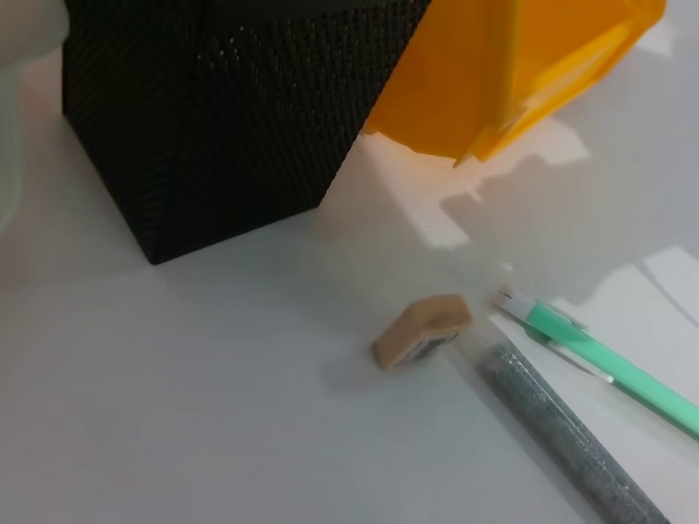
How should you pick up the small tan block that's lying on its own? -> Close your gripper gently on two of its opposite sides and lift it straight up.
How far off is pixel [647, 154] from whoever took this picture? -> 35.6 centimetres.
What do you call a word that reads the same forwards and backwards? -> A word that reads the same in both directions is called a palindrome.
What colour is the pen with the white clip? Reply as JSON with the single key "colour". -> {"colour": "green"}
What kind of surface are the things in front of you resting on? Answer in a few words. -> A smooth, pale tabletop-like surface.
